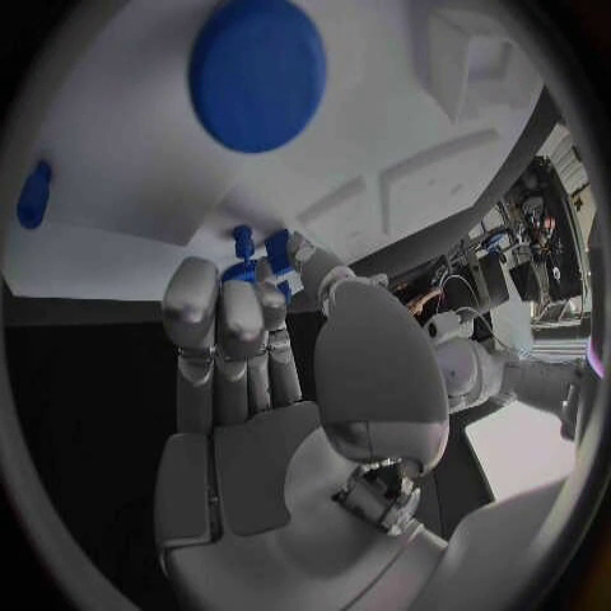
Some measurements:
What's the z-distance of the spot at pixel (x=307, y=233) from the camera?
about 148 millimeters
What's the range from the camera to the spot at pixel (x=251, y=273)?
about 146 millimeters
Measure the straight-line distance from the spot at pixel (x=307, y=233) to the spot at pixel (x=251, y=273).
about 56 millimeters
